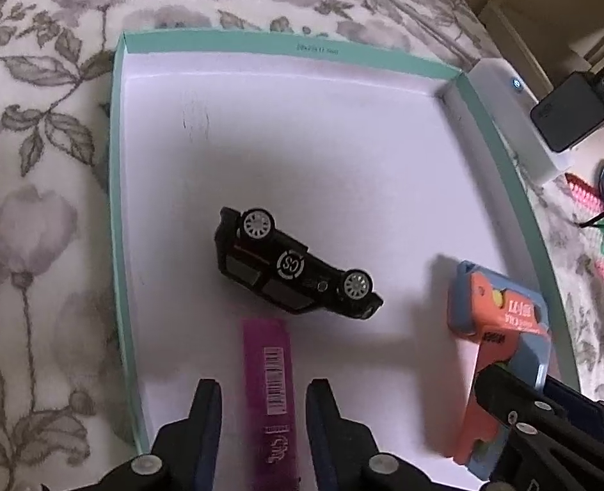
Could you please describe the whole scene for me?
A shallow white tray with a teal rim sits on a fabric with a grey floral pattern. Inside it are a black toy car on its side, a flat purple item with a barcode, and an orange and blue object. Black gripper parts reach in from the bottom, and some electronic-looking devices sit at the upper right.

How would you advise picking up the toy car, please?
Please grip it gently across the narrow part of its body, taking care not to press on the wheels.

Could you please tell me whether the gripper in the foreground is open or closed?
It is open.

I want to know how far the surface at (x=349, y=61) is from the camera.
0.232 m

What is the true 3D distance from the point at pixel (x=272, y=415) to the teal-rimmed tray at pixel (x=118, y=209)?
0.098 m

